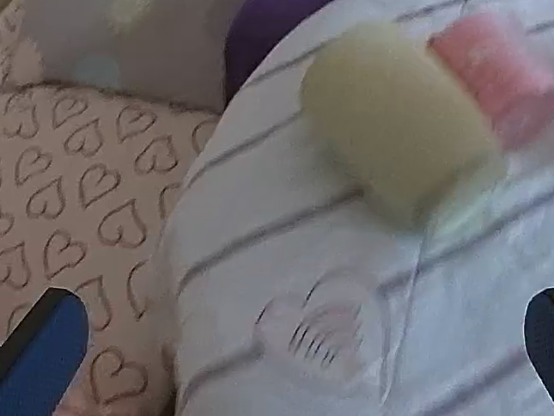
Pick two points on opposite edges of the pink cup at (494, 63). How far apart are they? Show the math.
Actual size ≈ 8.2 cm
Endpoints: (460, 18), (543, 128)
Size in pixels = √((543 - 460)² + (128 - 18)²) = 138 px
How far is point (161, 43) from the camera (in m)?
0.981
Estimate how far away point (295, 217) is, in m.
0.291
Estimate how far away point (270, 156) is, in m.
0.322
